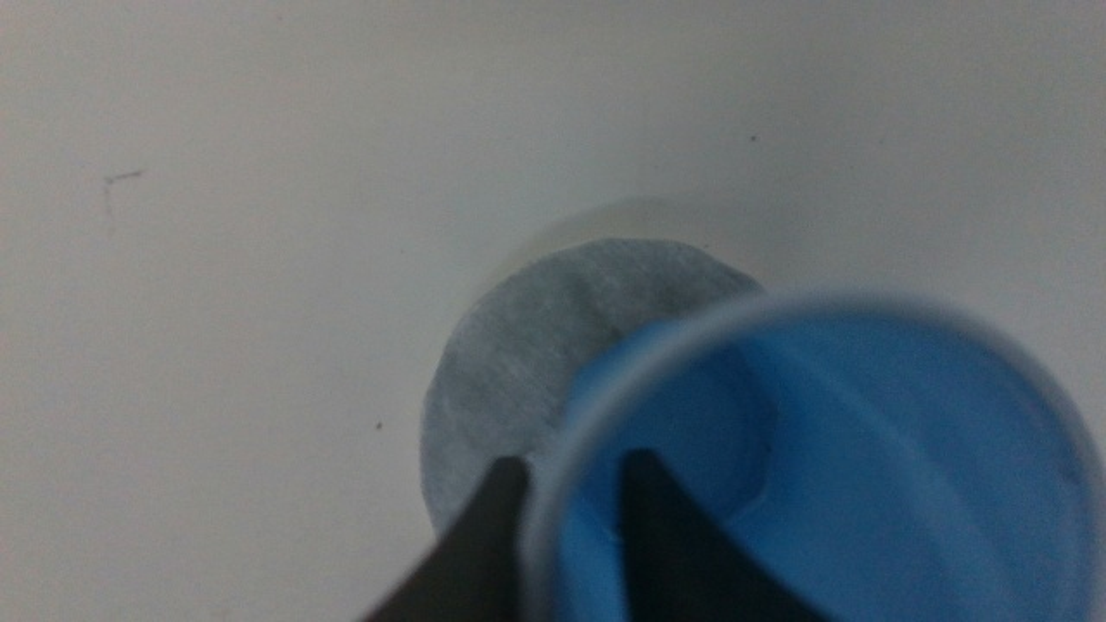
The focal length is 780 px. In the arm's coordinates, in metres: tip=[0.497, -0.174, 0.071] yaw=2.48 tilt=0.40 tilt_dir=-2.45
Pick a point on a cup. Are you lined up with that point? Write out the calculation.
Cup: at (866, 467)
Spot straight below the gripper: (558, 449)
Gap right in the image: about 0.069 m
Gap up in the image: about -0.009 m
Image right, in the arm's axes = (cos(yaw), sin(yaw)) = (cos(2.48), sin(2.48)) = (-0.789, 0.614)
Image up, in the arm's axes = (-sin(yaw), cos(yaw)) = (-0.614, -0.789)
Move = gap right * image right + gap up * image up = 0.069 * (-0.789, 0.614) + (-0.009) * (-0.614, -0.789) = (-0.049, 0.049) m
New position = tip + move = (0.497, -0.174) + (-0.049, 0.049) = (0.448, -0.125) m
Distance to move = sqrt((-0.049)^2 + 0.049^2) = 0.069 m
Lined up (within 0.02 m)? 0.069 >= 0.02, so no
